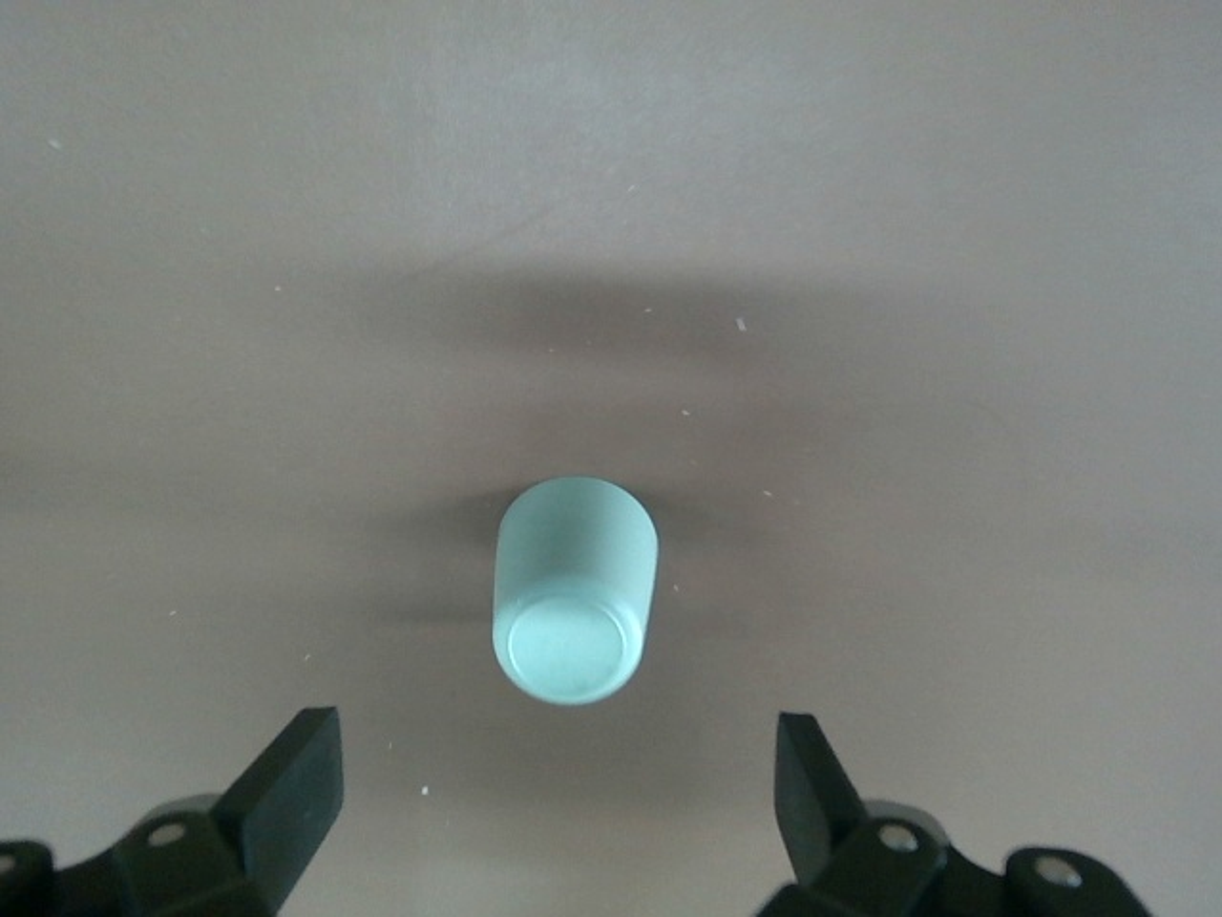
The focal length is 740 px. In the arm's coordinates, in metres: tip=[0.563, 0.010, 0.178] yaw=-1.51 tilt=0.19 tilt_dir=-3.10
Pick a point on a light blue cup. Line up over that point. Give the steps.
Light blue cup: pixel (579, 539)
Going straight down, the gripper lands at: (588, 470)
Offset right in the picture ≈ -0.003 m
Offset up in the picture ≈ -0.013 m
Picture right, in the arm's axes = (cos(yaw), sin(yaw)) = (cos(-1.51), sin(-1.51)) = (0.061, -0.998)
Picture up, in the arm's axes = (-sin(yaw), cos(yaw)) = (0.998, 0.061)
Move = offset right · picture right + offset up · picture up = -0.003 · (0.061, -0.998) + (-0.013) · (0.998, 0.061) = (-0.013, 0.002) m
New position = tip + move = (0.563, 0.010) + (-0.013, 0.002) = (0.550, 0.012) m
Distance to move = √((-0.013)² + 0.002²) = 0.013 m
Lined up to begin with (within 0.02 m)? 0.013 < 0.02, so yes
